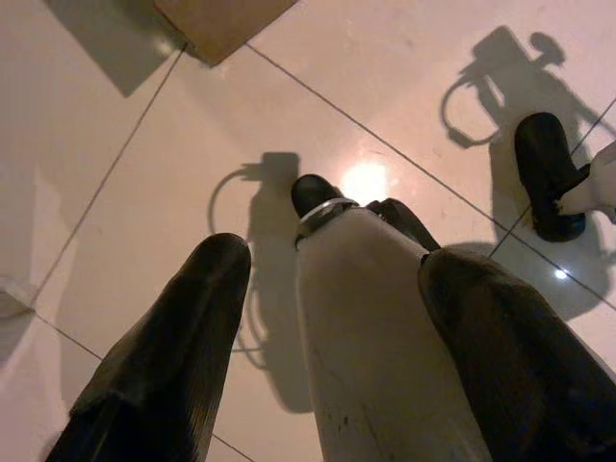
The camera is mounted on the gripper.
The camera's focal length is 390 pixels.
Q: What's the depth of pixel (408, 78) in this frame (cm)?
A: 57.0 cm
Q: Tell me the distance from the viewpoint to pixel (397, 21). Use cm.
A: 55.7 cm
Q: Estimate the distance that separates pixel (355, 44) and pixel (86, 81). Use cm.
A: 39.8 cm
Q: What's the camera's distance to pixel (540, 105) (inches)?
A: 22.5 in
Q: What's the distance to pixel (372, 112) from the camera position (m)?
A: 0.579 m
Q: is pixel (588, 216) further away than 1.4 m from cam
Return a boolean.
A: false
